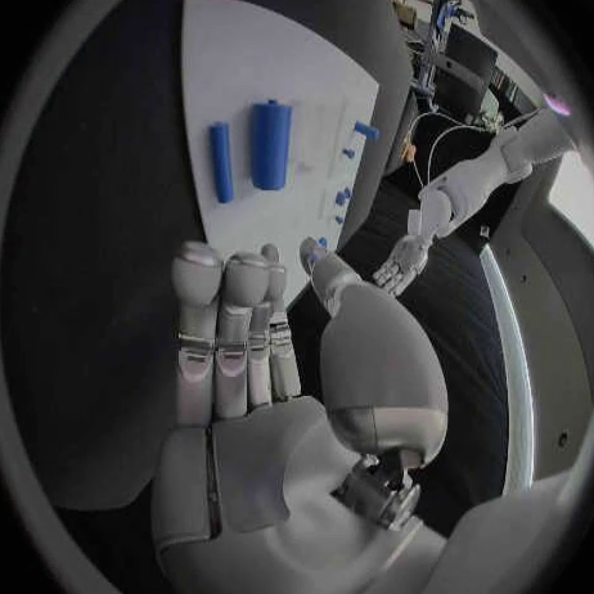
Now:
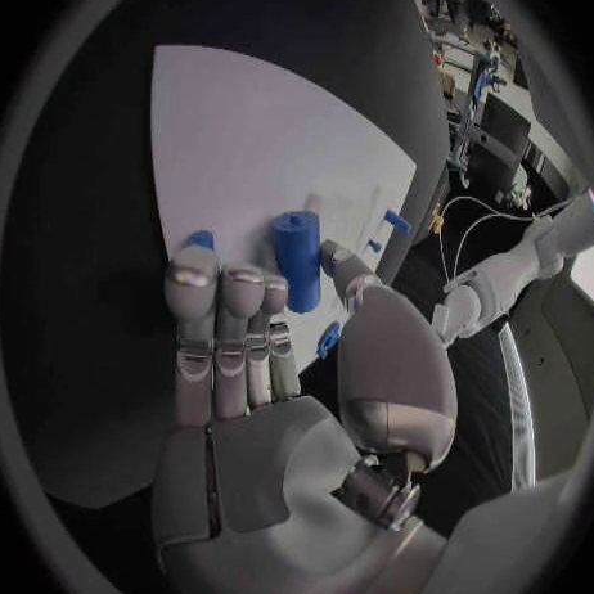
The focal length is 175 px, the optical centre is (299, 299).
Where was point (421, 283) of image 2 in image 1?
[398, 210]
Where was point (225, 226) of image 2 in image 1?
[235, 123]
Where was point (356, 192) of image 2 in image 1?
[329, 103]
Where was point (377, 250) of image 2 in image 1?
[351, 156]
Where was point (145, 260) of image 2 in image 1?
[171, 153]
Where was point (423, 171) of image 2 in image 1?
[387, 90]
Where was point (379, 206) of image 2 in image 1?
[349, 117]
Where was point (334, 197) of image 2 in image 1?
[312, 105]
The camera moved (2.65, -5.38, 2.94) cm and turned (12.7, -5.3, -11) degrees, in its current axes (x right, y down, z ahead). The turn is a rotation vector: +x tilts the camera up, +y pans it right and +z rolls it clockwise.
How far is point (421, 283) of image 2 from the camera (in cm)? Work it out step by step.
Same point in image 1: (398, 210)
Lens distortion: too large to triangulate
Depth by eye ~ 186.2 cm
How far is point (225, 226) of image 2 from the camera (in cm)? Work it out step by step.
Same point in image 1: (235, 123)
Lens distortion: too large to triangulate
Depth by eye ~ 10.0 cm
